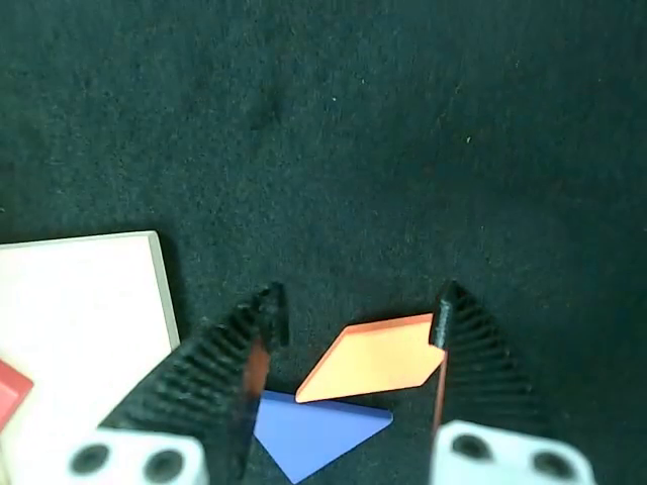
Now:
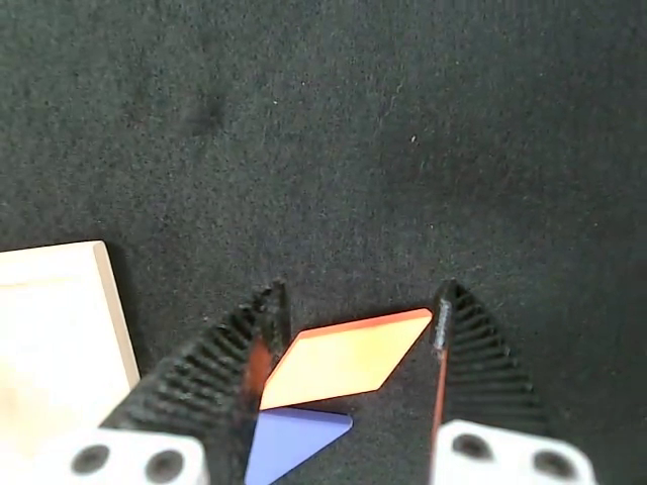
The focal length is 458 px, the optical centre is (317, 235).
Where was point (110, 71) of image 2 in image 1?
[172, 63]
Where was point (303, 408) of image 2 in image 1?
[346, 402]
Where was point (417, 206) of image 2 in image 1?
[468, 206]
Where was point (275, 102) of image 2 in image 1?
[334, 99]
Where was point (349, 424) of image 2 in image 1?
[389, 419]
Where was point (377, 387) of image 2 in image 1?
[420, 383]
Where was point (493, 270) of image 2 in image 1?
[541, 271]
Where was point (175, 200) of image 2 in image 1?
[229, 193]
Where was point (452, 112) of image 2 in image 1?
[509, 114]
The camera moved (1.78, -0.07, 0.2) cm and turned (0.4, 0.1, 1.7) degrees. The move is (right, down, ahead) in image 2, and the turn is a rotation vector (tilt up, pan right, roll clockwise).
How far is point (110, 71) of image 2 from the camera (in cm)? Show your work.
Match in image 1: (172, 63)
Lens distortion: small
Corrected for the turn = (172, 63) rotated by (-0.4, -0.1, -1.7) degrees = (167, 71)
Shift in x = 167 - 110 = 57 px
Pixels from centre = 167 - 317 = -150 px
Depth = (focal length · move right - pixels from centre · move ahead) / shift = (458 · 1.78 - (-150) · 0.2) / 57 = (815.24 - (-30)) / 57 = 845.24 / 57 = 14.8 cm
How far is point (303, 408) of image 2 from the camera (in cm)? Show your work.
Match in image 1: (346, 402)
Lens distortion: small
Corrected for the turn = (346, 402) rotated by (-0.4, -0.1, -1.7) degrees = (350, 405)
Shift in x = 350 - 303 = 47 px
Pixels from centre = 350 - 317 = 33 px
Depth = (focal length · move right - pixels from centre · move ahead) / shift = (458 · 1.78 - 33 · 0.2) / 47 = (815.24 - 6.6) / 47 = 808.64 / 47 = 17.2 cm
